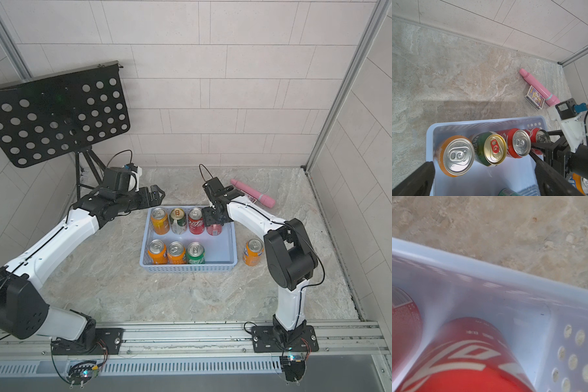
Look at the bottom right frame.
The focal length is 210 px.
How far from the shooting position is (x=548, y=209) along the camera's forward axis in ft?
0.560

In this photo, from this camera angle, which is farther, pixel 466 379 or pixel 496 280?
pixel 496 280

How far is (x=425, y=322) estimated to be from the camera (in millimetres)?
167

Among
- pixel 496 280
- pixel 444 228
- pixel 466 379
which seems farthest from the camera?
pixel 444 228

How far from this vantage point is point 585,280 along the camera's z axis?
17.6cm

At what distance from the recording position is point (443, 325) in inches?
6.33

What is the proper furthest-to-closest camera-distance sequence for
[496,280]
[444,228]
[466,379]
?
[444,228] → [496,280] → [466,379]

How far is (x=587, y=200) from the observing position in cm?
17.2

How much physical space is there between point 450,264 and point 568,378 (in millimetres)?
103

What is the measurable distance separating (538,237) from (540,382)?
0.346 ft

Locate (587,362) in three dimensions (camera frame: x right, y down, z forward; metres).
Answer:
(0.053, 0.035, 0.128)

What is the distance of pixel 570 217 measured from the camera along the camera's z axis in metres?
0.172

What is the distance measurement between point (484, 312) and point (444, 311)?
0.105 ft

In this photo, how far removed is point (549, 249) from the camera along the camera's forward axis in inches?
6.80

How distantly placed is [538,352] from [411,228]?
5.38 inches

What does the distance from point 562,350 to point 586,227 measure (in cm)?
8.9

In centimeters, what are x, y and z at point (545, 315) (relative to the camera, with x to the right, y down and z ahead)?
(4.2, 1.6, 17.4)

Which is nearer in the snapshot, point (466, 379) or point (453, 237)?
point (466, 379)

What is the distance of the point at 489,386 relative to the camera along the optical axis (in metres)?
0.067

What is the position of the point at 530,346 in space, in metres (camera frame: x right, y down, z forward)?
(0.031, 0.039, 0.175)

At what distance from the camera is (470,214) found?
0.167 m

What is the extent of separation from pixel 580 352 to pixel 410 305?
0.116 m

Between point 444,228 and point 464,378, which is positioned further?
point 444,228
